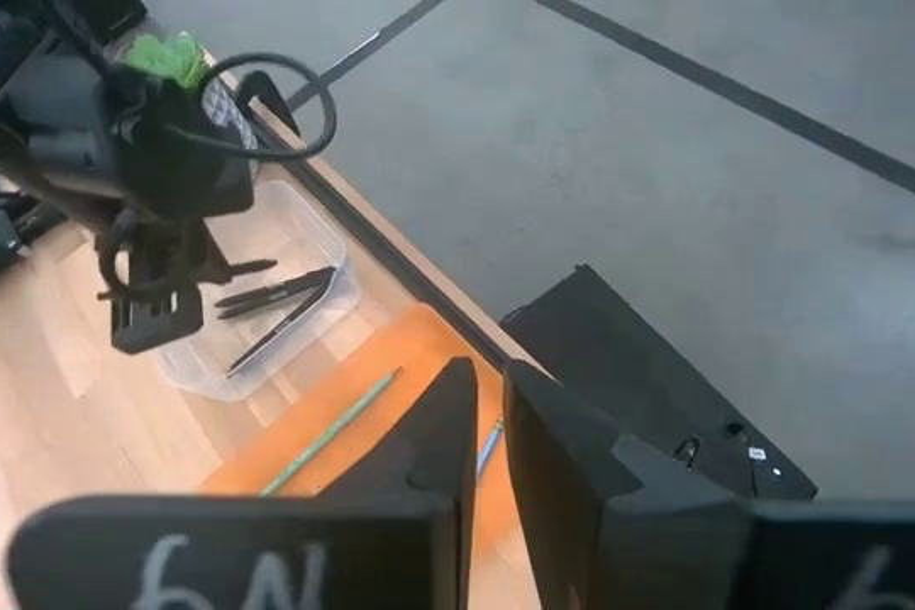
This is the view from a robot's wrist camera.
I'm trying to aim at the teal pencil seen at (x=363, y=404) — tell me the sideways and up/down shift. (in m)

left by 0.069 / down by 0.210

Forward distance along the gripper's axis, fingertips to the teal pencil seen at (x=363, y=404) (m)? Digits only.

0.343

